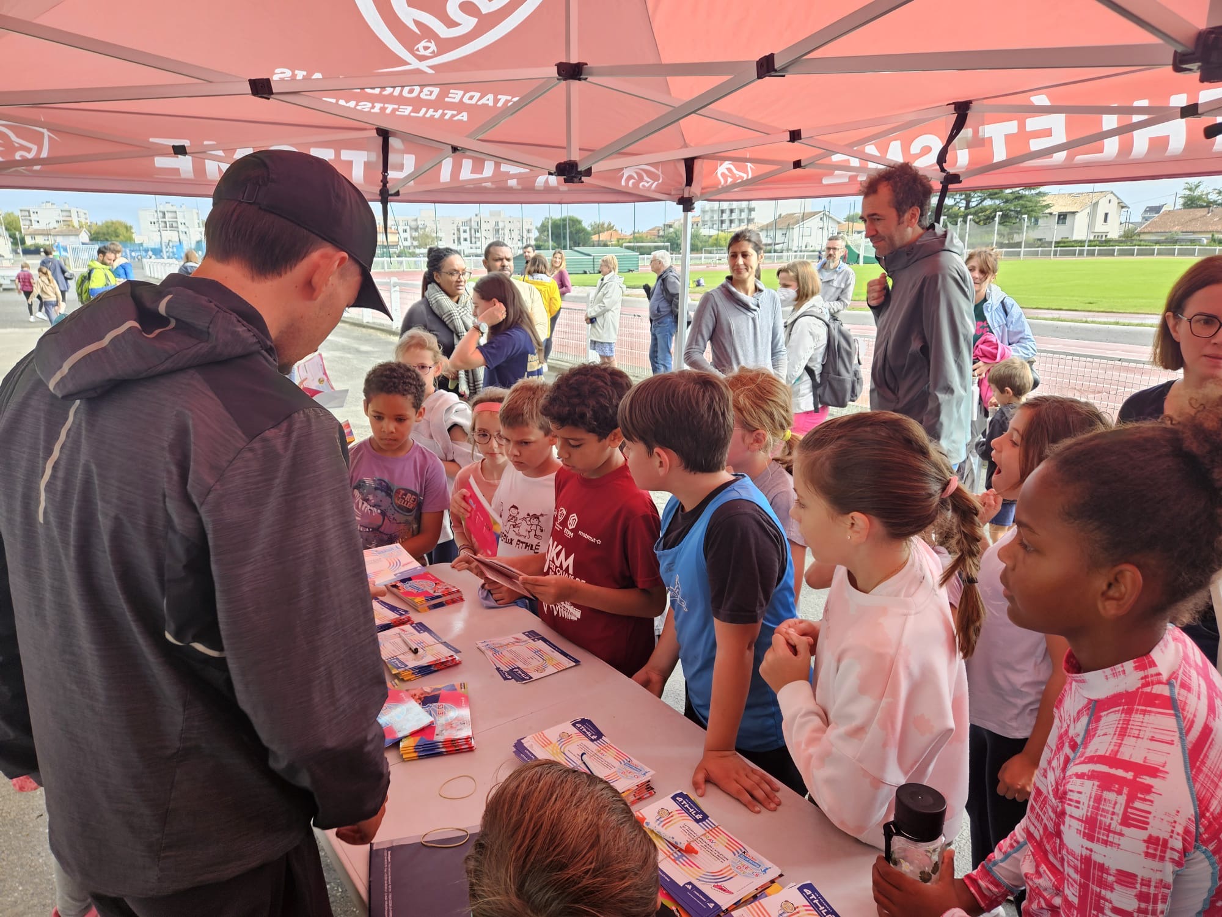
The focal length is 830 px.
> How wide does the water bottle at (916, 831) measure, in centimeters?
approximately 6.7cm
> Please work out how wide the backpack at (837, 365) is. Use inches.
approximately 10.8in
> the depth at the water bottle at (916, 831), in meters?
approximately 0.944m
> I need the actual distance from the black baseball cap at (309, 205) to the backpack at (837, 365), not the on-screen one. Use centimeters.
approximately 349.8cm
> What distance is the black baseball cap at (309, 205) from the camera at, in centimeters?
approximately 95.1cm
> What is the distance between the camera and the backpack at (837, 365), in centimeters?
approximately 412.1cm
